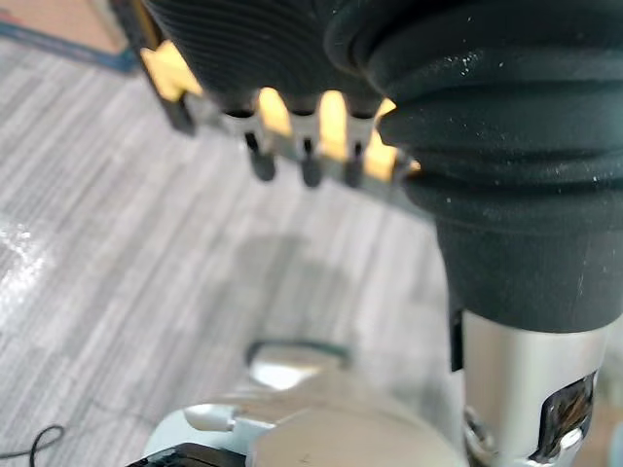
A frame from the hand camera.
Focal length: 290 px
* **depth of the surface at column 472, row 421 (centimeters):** 9.6
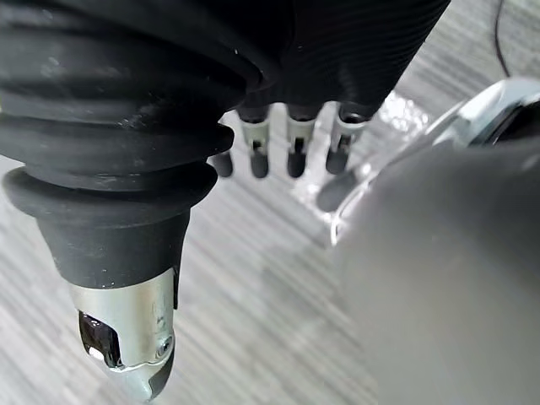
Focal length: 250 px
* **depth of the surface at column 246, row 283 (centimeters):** 65.1
